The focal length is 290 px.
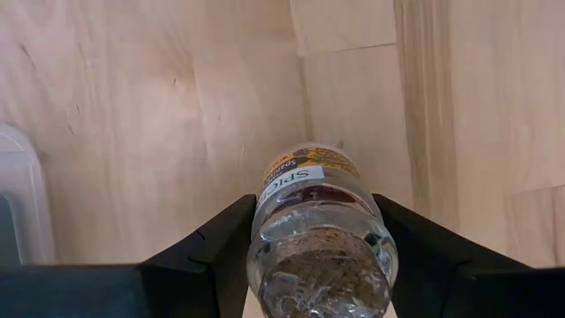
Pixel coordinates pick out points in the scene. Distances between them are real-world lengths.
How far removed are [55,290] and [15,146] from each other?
12.4cm

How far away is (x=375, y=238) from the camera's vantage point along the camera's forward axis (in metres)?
0.07

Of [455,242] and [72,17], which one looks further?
[72,17]

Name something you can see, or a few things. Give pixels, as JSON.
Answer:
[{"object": "clear spice jar", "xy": [320, 231]}]

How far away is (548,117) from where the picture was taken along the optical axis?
13.9 cm

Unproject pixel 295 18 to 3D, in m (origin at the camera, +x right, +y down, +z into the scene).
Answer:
(0.005, -0.064, 0.127)

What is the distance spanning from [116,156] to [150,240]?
41 mm

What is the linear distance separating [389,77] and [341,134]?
35 millimetres

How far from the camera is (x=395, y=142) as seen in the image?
135 millimetres

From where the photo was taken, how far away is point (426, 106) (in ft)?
0.44

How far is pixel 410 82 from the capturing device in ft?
0.44

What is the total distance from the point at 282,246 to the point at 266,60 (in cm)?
8.7

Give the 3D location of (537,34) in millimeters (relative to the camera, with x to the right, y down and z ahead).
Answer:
(120, -61, 135)

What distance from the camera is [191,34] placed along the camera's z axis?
0.12 meters

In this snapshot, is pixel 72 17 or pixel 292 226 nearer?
pixel 292 226

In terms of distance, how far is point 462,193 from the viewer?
13.9 centimetres

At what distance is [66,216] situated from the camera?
128mm
